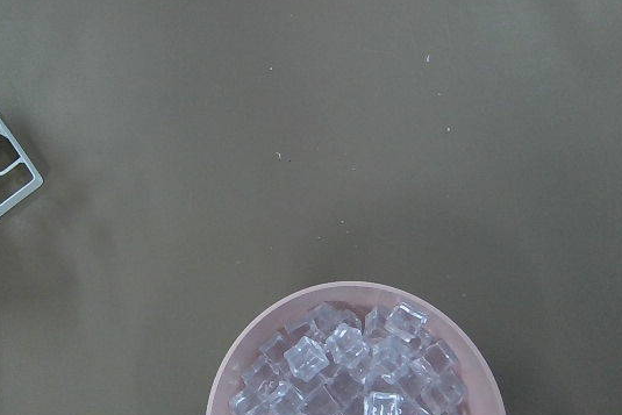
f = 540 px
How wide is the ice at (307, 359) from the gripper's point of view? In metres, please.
0.029

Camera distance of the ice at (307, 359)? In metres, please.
0.397

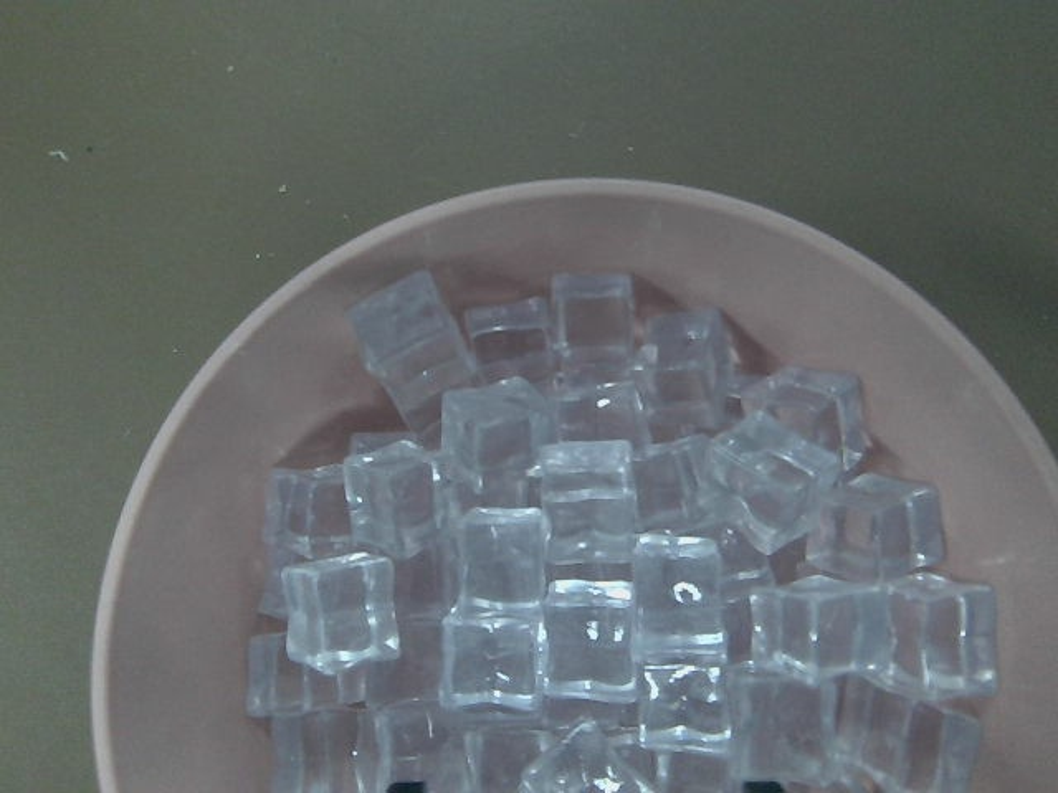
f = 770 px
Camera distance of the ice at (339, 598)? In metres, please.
0.187

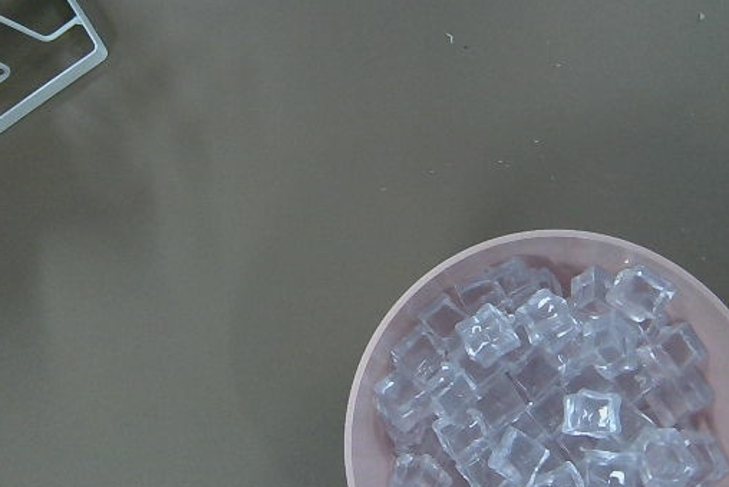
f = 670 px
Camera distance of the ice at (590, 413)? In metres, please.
0.337

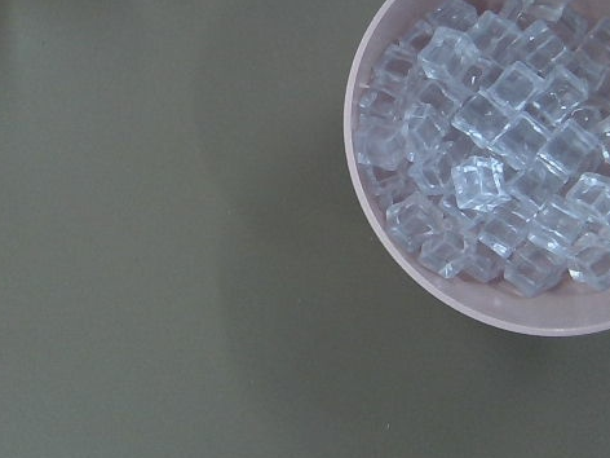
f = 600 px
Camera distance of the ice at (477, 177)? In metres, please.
0.326

